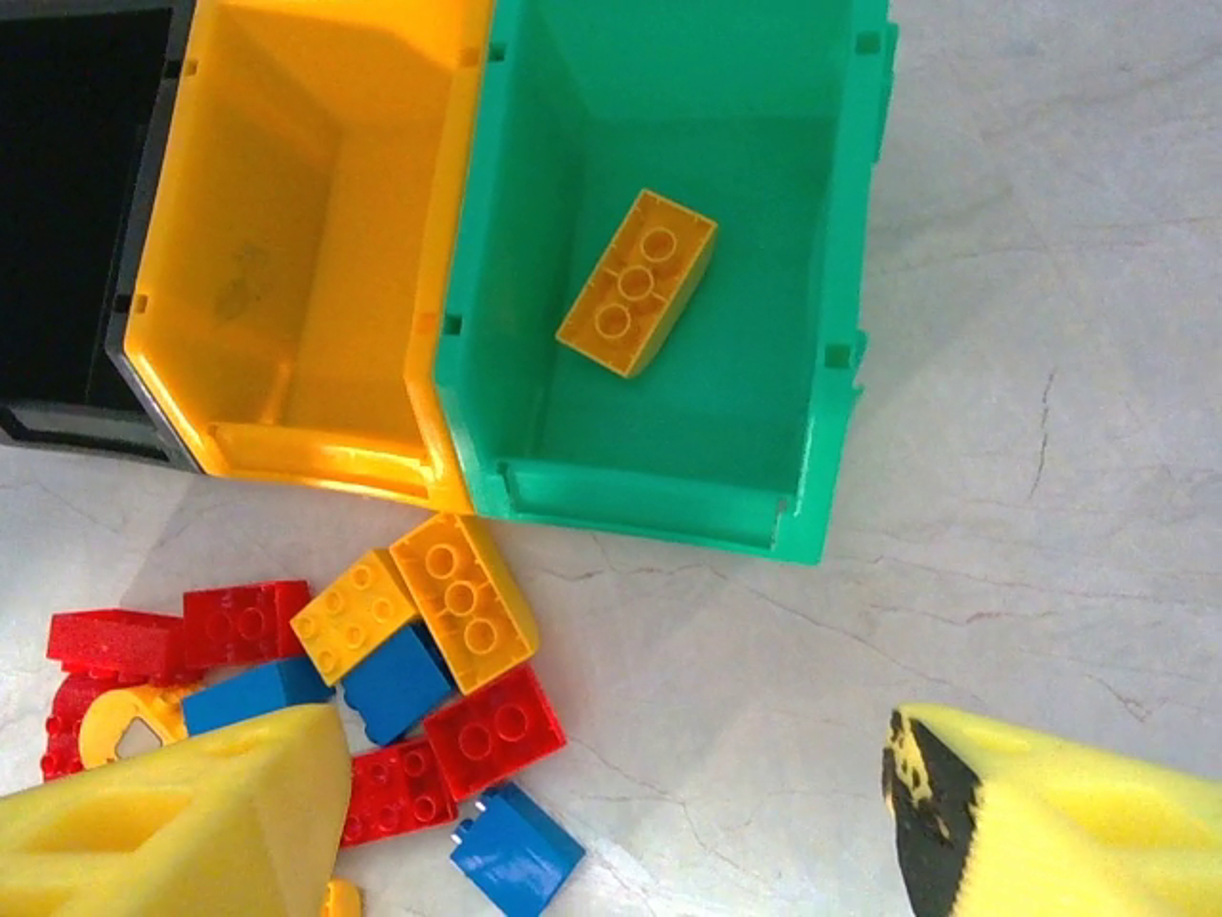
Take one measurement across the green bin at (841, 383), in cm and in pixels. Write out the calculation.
Physical size ≈ 11.9 cm
Edges: (461, 226), (858, 283)
Size in pixels = √((858 − 461)² + (283 − 226)²) = 401 px
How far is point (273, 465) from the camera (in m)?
0.289
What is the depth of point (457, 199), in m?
0.236
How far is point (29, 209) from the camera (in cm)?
33.2
